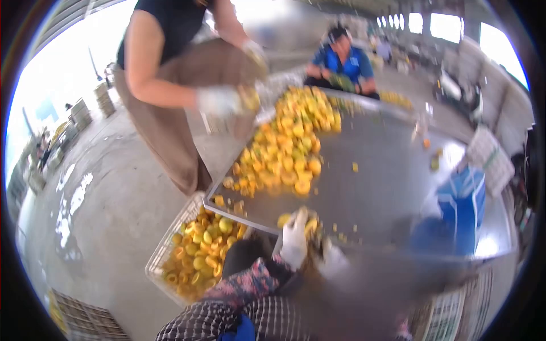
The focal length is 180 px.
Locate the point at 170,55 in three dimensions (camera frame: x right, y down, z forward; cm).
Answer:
(-41.2, -45.4, 50.6)

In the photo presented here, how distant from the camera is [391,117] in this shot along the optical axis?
1060mm

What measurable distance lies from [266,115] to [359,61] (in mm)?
1044

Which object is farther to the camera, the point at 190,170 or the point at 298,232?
the point at 190,170

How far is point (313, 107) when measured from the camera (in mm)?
937

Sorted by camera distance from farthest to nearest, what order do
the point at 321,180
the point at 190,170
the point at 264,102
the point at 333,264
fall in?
the point at 264,102, the point at 190,170, the point at 321,180, the point at 333,264

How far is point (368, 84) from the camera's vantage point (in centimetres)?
118.1

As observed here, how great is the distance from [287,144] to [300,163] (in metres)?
0.13

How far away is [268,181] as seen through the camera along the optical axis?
27.22 inches

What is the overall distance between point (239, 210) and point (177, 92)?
478 mm

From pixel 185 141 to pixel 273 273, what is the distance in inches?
25.14

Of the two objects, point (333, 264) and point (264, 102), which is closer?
point (333, 264)

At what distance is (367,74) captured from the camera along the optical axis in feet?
3.86

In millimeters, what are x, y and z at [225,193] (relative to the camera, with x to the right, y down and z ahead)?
(-188, 105, 686)

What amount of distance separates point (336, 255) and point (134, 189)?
160.5 cm

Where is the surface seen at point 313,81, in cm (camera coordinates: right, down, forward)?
(32.2, -67.7, 123.0)

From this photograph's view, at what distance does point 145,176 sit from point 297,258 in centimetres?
149.7

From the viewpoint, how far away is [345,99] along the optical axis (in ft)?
3.80

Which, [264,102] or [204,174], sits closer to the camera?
[204,174]

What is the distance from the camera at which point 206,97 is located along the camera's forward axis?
17.51 inches

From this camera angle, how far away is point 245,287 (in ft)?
1.04

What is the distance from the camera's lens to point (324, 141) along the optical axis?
84.6cm

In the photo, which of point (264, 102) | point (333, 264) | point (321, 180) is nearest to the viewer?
point (333, 264)
